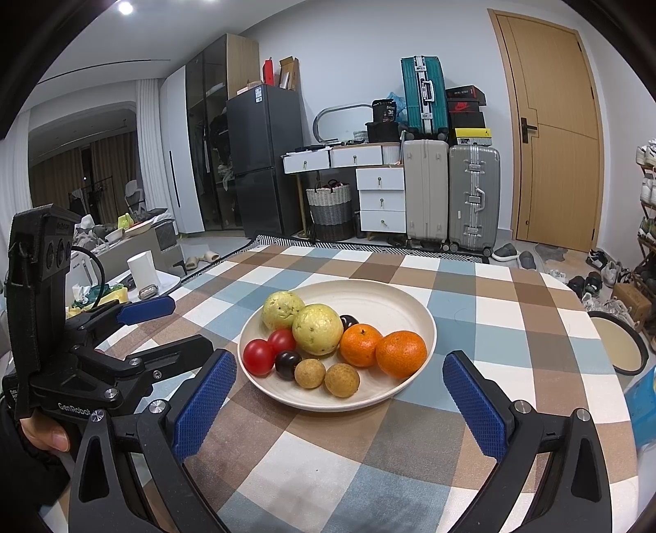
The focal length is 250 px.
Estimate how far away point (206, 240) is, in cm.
291.7
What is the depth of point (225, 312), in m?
0.357
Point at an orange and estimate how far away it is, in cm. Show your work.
Position in the image: (402, 352)
Edge pixels: (380, 366), (423, 340)
Size in pixels = sqrt((423 - 380)**2 + (366 - 340)**2) = 50 px
Actual size ~ 4.2 cm
Distance from the camera = focal length * actual size / size in pixels = 250 * 4.2 / 50 = 21.0 cm
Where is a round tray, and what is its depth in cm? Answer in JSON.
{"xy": [381, 306], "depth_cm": 31.5}
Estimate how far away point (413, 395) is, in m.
0.201
